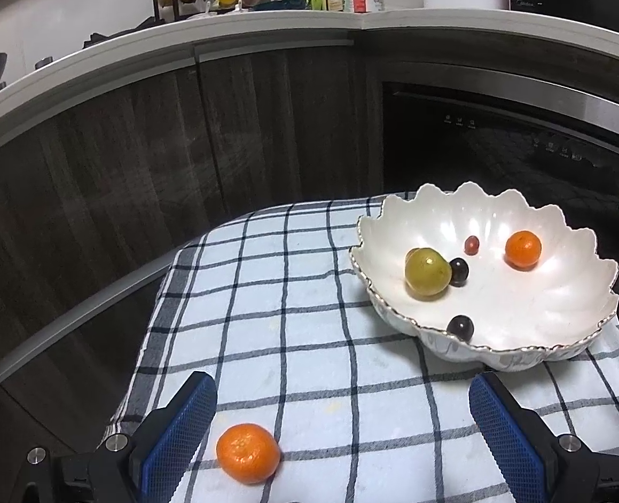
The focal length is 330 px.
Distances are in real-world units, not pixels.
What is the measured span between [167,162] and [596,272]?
2.045 feet

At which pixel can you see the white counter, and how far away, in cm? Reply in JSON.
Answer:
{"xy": [400, 22], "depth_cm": 52.1}

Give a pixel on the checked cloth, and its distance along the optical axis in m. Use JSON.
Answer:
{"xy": [390, 454], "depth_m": 0.198}

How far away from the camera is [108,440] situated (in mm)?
64

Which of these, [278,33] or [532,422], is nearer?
[532,422]

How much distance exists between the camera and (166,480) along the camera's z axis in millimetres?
64

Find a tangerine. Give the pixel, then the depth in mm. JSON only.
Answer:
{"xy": [247, 453], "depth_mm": 183}

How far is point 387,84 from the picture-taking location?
66.0 cm

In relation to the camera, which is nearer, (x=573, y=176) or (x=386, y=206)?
(x=386, y=206)

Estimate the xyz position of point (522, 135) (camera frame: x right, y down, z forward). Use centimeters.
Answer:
(37.4, -22.2, 47.2)

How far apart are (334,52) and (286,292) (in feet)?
1.79

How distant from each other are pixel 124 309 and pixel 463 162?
725mm

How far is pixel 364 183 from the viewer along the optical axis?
32.90 inches

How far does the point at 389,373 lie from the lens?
0.855 feet

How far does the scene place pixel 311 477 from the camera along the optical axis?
0.625 feet

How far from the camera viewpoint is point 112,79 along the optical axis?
384 millimetres

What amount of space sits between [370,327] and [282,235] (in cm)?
21.0

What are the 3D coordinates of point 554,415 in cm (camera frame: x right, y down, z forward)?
(20.0, 13.1, 18.7)

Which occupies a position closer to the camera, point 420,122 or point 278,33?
point 278,33

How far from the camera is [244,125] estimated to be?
0.57 meters
